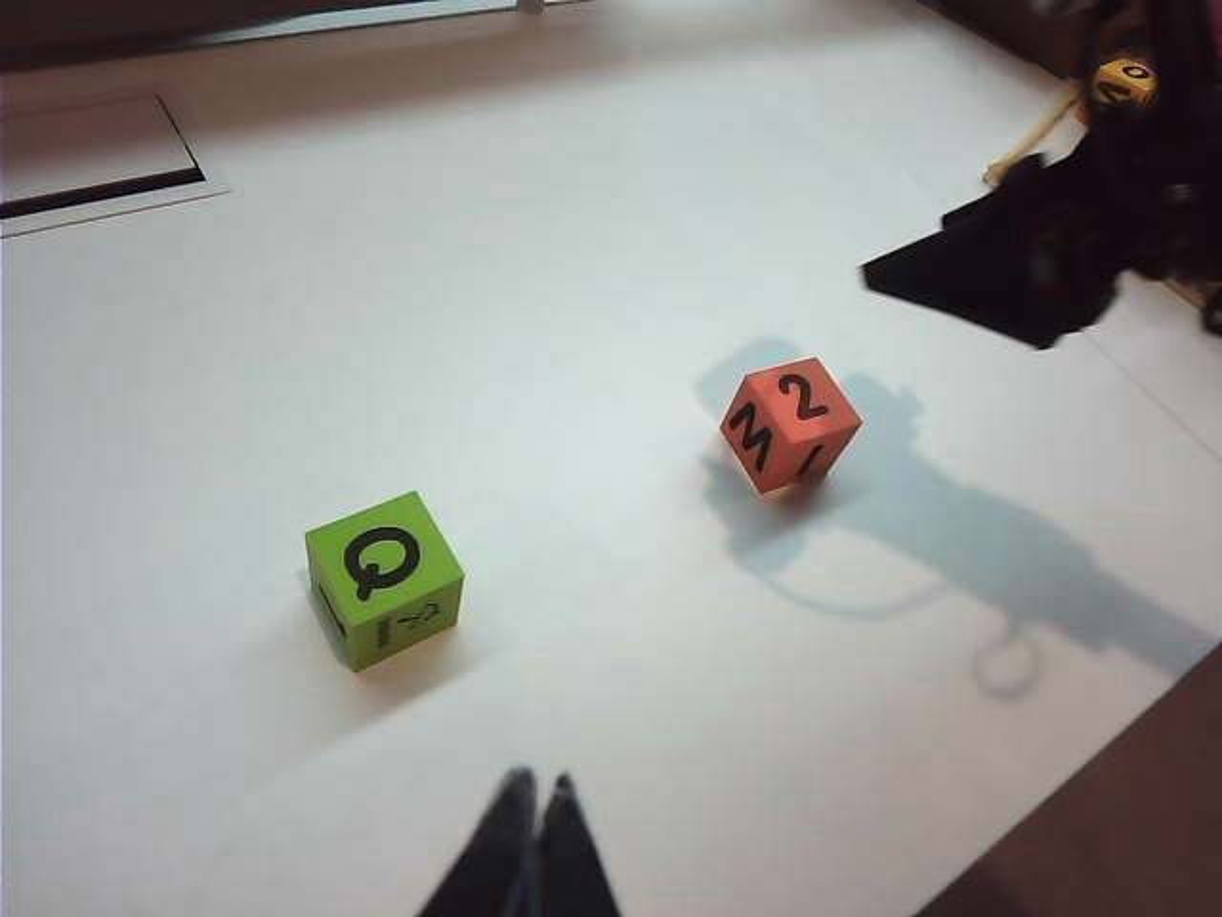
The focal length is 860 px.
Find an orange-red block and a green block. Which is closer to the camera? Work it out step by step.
Orange-red block: at (787, 426), depth ≈ 47.3 cm
Green block: at (384, 579), depth ≈ 37.2 cm
Comparison: 37.2 < 47.3
Closer to the camera: green block
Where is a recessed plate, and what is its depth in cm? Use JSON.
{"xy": [96, 161], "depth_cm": 55.2}
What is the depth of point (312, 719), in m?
0.38
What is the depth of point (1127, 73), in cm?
84.3
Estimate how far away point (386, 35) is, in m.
0.70
